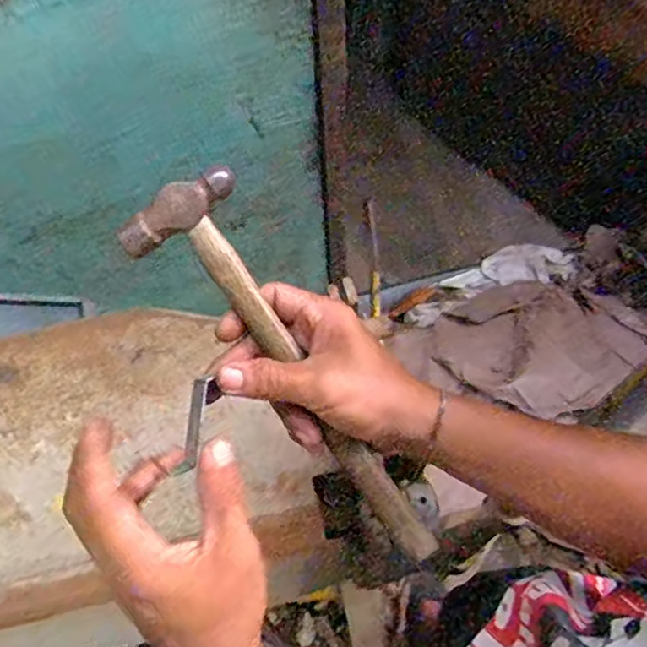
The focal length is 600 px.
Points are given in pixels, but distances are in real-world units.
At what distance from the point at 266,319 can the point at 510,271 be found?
1.380 m

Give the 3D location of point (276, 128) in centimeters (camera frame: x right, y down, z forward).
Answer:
(-7.9, -32.7, 100.0)

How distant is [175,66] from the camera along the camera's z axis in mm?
874

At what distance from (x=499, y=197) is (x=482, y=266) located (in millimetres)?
200

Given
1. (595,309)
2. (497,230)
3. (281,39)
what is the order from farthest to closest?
(497,230) → (595,309) → (281,39)

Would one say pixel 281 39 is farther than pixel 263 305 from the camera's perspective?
Yes

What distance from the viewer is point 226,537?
1.067ft

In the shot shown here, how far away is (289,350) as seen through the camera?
0.378m

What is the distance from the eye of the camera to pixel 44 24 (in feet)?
2.537

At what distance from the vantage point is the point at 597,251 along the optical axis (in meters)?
1.550

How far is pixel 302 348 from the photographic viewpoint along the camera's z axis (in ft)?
1.252

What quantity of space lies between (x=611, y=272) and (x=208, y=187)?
4.614 ft

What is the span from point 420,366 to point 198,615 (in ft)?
3.811

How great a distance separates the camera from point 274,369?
1.180 feet

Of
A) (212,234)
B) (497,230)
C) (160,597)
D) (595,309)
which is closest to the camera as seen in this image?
(160,597)

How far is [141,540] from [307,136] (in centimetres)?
84.9

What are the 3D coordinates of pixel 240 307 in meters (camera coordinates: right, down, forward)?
(-0.052, -0.010, 0.374)

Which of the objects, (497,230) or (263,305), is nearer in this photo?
(263,305)

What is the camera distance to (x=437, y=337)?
1.426 meters

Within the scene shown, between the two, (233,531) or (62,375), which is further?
(62,375)

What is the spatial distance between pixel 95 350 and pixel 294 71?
21.80 inches

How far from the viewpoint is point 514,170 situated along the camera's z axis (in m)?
1.615

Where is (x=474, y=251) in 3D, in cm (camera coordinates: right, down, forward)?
(42.0, -20.1, 165.9)
